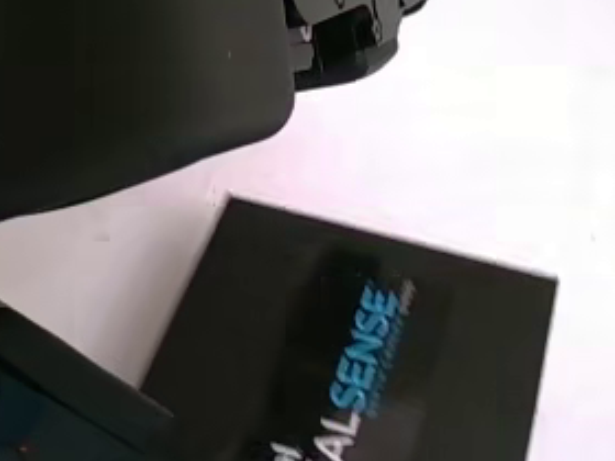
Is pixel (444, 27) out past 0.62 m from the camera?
no
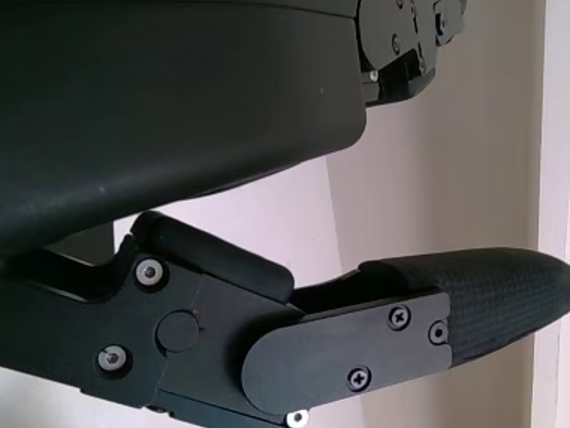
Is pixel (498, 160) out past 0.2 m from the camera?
yes
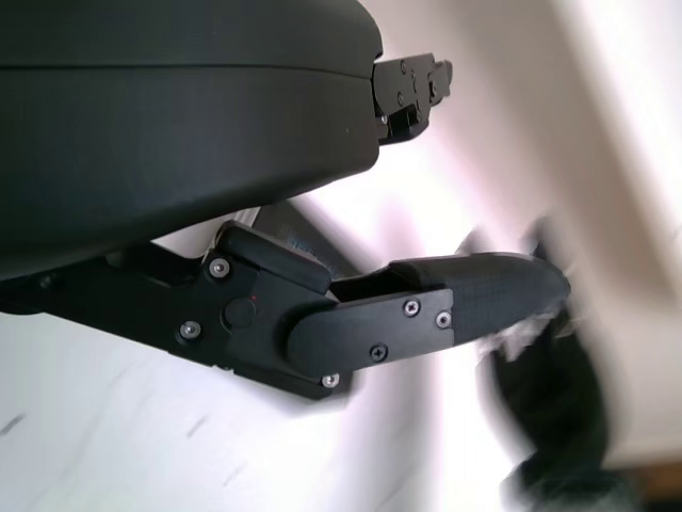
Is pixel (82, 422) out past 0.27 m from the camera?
no
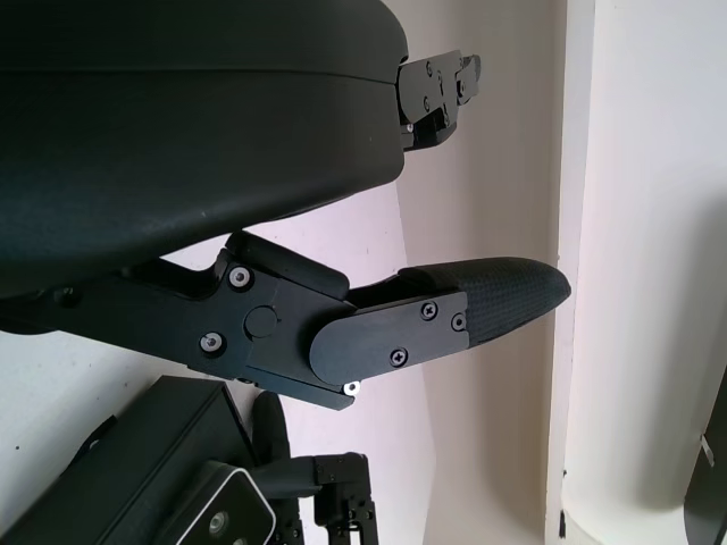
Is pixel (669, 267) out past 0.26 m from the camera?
yes
